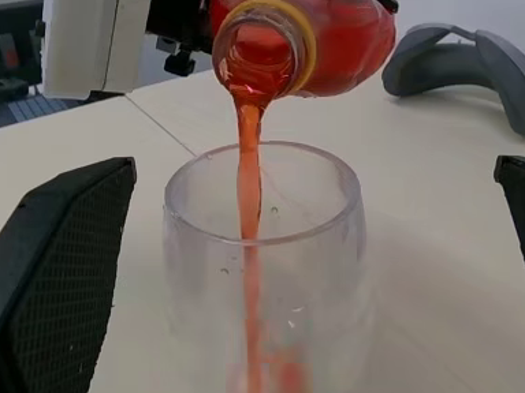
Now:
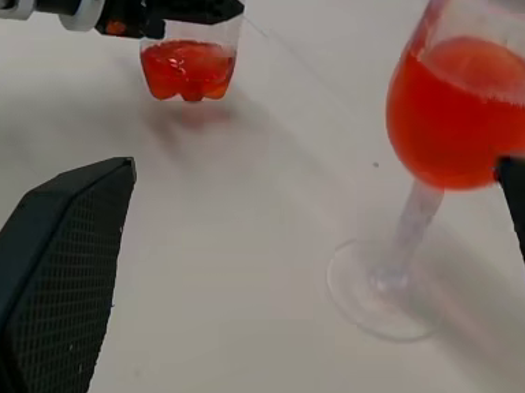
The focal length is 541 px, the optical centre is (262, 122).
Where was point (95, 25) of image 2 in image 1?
moved
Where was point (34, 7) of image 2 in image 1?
moved
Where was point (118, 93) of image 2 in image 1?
hidden
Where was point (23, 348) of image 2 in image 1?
on the gripper
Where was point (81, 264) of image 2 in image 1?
on the gripper
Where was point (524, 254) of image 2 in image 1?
on the gripper
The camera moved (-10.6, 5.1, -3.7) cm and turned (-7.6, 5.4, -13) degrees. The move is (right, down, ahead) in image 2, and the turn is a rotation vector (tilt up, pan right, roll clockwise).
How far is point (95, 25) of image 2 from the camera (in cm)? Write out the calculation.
Same point in image 1: it moved, so can't triangulate
Depth by eye ≈ 33.8 cm
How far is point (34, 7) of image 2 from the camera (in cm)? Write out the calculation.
Same point in image 1: it moved, so can't triangulate
Depth by eye ≈ 31.3 cm
